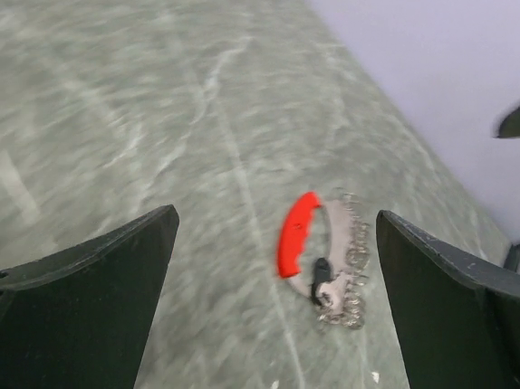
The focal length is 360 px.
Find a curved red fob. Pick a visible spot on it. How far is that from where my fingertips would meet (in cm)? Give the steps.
Where the fingertips would meet: at (274, 216), depth ~ 14.9 cm
Curved red fob: at (296, 223), depth ~ 37.1 cm
Ahead = object depth - fingertip depth = 37.1 - 14.9 = 22.2 cm
Right of the fingertips ~ 1.4 cm
Down from the fingertips ~ 3.4 cm
Straight-line distance = sqrt(ahead**2 + right**2 + down**2) = sqrt(22.2**2 + 1.4**2 + 3.4**2) = 22.5 cm
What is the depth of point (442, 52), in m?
0.646
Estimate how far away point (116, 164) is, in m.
0.308
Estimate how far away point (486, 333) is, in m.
0.065
